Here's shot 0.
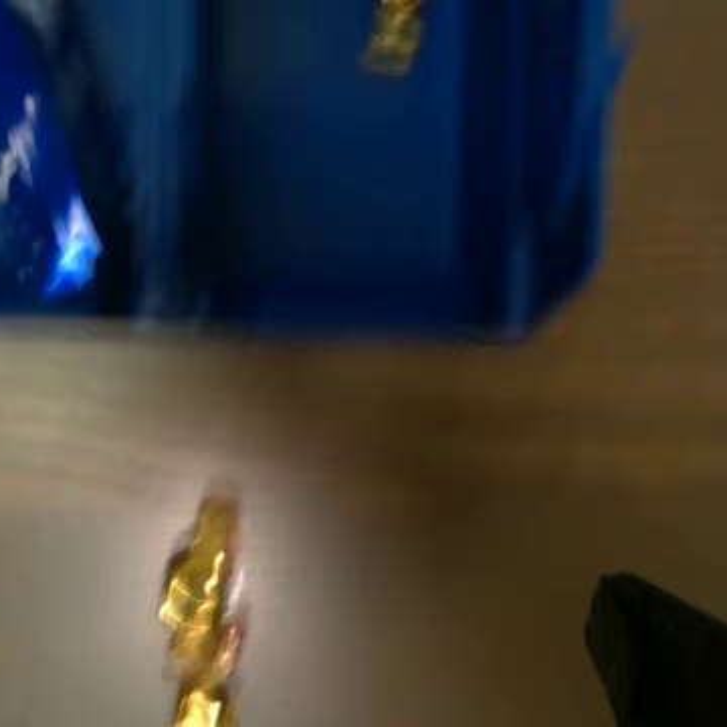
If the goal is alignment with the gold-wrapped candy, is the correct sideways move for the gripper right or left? left
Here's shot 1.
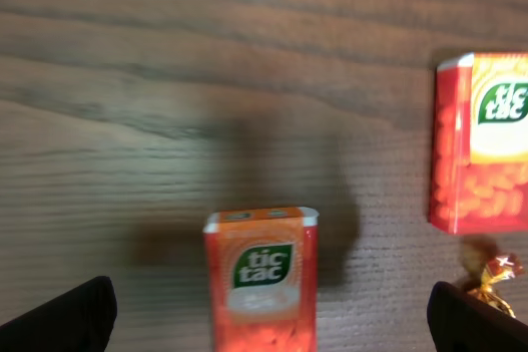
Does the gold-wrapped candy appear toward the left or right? right
